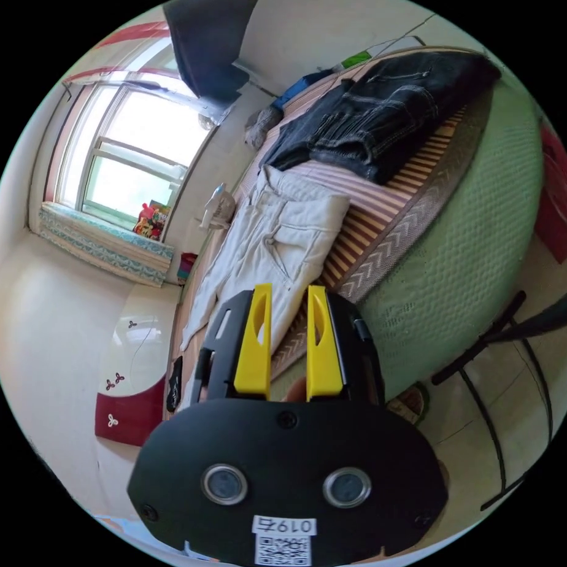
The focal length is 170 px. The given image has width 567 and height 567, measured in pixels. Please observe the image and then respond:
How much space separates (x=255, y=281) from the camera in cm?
35.4

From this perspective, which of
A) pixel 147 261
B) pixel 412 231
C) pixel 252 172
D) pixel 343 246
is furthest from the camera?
pixel 147 261

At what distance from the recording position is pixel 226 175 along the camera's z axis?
5.440 feet

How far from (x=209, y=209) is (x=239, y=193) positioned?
0.355 metres

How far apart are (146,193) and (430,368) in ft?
9.298

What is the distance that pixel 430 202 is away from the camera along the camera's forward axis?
0.130 m

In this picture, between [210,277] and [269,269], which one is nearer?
[269,269]

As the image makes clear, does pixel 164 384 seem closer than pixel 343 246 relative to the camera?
No

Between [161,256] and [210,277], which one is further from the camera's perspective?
[161,256]

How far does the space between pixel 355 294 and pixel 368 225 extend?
3.43 inches

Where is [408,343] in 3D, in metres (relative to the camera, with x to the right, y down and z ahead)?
(0.134, 0.065, 0.149)

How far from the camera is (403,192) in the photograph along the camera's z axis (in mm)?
159

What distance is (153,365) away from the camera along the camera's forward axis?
126.9cm

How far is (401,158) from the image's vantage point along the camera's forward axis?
0.155m

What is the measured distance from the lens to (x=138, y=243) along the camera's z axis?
1.695 meters

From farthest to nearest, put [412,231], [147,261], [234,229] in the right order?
[147,261] > [234,229] > [412,231]

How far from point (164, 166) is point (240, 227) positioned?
2.129 metres

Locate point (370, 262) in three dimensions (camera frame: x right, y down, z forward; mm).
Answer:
(94, -23, 171)

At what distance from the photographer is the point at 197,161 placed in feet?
4.913

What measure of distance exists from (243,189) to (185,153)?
1.459 m

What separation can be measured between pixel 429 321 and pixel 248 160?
6.794ft

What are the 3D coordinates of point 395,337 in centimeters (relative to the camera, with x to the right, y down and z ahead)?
(11.8, 5.6, 15.3)

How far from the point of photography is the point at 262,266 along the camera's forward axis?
0.338 m
